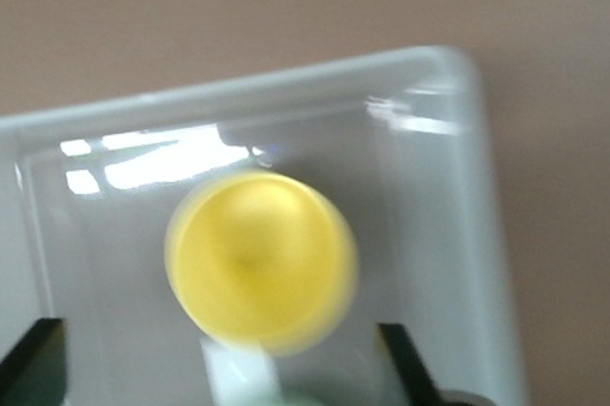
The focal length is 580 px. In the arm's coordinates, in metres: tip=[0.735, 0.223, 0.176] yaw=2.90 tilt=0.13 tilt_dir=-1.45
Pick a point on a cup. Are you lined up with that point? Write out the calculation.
Cup: at (262, 263)
Going straight down, the gripper lands at: (250, 276)
Error right in the picture ≈ 0.006 m
Error up in the picture ≈ 0.005 m
Picture right, in the arm's axes = (cos(yaw), sin(yaw)) = (cos(2.90), sin(2.90)) = (-0.971, 0.239)
Picture up, in the arm's axes = (-sin(yaw), cos(yaw)) = (-0.239, -0.971)
Move = error right · picture right + error up · picture up = 0.006 · (-0.971, 0.239) + 0.005 · (-0.239, -0.971) = (-0.007, -0.003) m
Target = tip + move = (0.735, 0.223) + (-0.007, -0.003) = (0.728, 0.220) m
Distance to move = √((-0.007)² + (-0.003)²) = 0.008 m
Lined up (within 0.02 m)? 0.008 < 0.02, so yes
